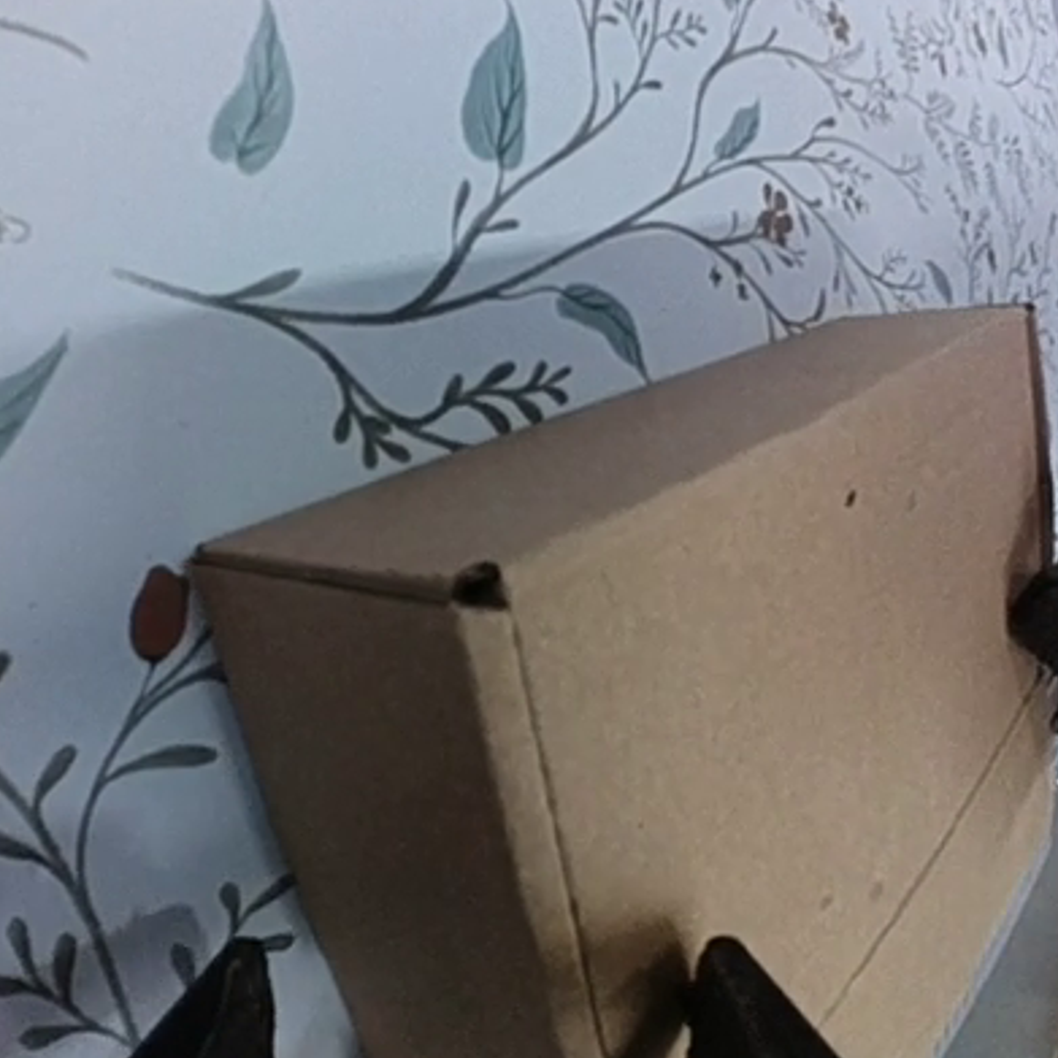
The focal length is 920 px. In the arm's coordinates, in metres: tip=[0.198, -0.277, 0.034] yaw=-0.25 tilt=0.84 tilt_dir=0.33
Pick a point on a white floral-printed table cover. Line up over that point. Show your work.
White floral-printed table cover: pixel (285, 188)
Going straight down, the gripper lands at: (481, 988)
Offset right in the image ~ -0.004 m
Offset up in the image ~ 0.095 m
Image right, in the arm's axes = (cos(yaw), sin(yaw)) = (cos(-0.25), sin(-0.25)) = (0.969, -0.247)
Image up, in the arm's axes = (-sin(yaw), cos(yaw)) = (0.247, 0.969)
Move = offset right * image right + offset up * image up = -0.004 * (0.969, -0.247) + 0.095 * (0.247, 0.969) = (0.020, 0.093) m
Goal = tip + move = (0.198, -0.277) + (0.020, 0.093) = (0.218, -0.184) m
Distance to move = sqrt(0.020**2 + 0.093**2) = 0.095 m
Lined up before the move (within 0.02 m)? 0.095 >= 0.02, so no
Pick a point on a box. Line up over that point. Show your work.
Box: pixel (634, 680)
Going straight down, the gripper lands at: (481, 988)
Offset right in the image ~ 0.005 m
Offset up in the image ~ 0.037 m
Image right, in the arm's axes = (cos(yaw), sin(yaw)) = (cos(-0.25), sin(-0.25)) = (0.969, -0.247)
Image up, in the arm's axes = (-sin(yaw), cos(yaw)) = (0.247, 0.969)
Move = offset right * image right + offset up * image up = 0.005 * (0.969, -0.247) + 0.037 * (0.247, 0.969) = (0.014, 0.035) m
Goal = tip + move = (0.198, -0.277) + (0.014, 0.035) = (0.212, -0.242) m
Distance to move = sqrt(0.014**2 + 0.035**2) = 0.038 m
Lined up before the move (within 0.02 m)? 0.038 >= 0.02, so no
